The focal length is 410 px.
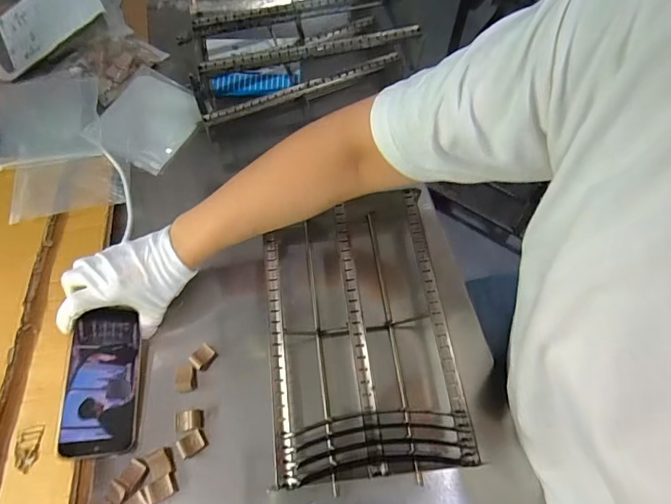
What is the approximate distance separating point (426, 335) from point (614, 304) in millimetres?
299

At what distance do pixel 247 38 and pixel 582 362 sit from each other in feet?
2.279

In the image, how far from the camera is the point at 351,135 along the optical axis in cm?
36.9

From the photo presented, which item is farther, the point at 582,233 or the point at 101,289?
the point at 101,289

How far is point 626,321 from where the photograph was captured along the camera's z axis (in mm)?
242

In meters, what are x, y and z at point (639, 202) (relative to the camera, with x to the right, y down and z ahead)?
(0.158, -0.026, 0.219)

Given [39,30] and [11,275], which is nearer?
[11,275]

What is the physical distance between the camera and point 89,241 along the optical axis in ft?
1.777

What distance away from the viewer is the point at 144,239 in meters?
0.472

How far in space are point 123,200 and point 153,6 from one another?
486mm

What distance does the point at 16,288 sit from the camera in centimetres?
50.2

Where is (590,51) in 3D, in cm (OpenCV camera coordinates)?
(13.1, -10.4, 21.5)

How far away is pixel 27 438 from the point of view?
1.431 ft

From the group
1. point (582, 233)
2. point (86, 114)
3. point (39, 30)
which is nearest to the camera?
point (582, 233)

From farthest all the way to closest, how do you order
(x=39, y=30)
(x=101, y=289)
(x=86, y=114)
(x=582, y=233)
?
(x=39, y=30), (x=86, y=114), (x=101, y=289), (x=582, y=233)

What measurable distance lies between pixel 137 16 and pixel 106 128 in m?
0.359

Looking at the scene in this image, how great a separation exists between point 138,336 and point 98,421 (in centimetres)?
9.8

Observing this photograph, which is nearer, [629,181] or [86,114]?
[629,181]

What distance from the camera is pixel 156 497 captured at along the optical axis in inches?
16.94

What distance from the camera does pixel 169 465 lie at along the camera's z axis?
444 millimetres

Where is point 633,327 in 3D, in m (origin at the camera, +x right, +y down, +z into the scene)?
(0.169, 0.043, 0.240)

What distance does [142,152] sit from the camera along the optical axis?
618 mm

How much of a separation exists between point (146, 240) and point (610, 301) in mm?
439
